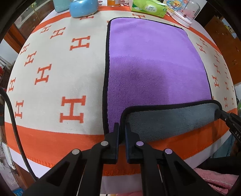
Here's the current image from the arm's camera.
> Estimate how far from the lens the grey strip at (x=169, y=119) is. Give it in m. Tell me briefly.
Estimated at 0.137 meters.
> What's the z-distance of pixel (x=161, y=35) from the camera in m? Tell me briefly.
The camera is 0.183 meters from pixel (x=161, y=35).
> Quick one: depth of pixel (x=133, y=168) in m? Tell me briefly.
It's about 0.129 meters away.
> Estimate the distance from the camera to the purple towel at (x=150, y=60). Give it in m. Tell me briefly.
0.162 meters.
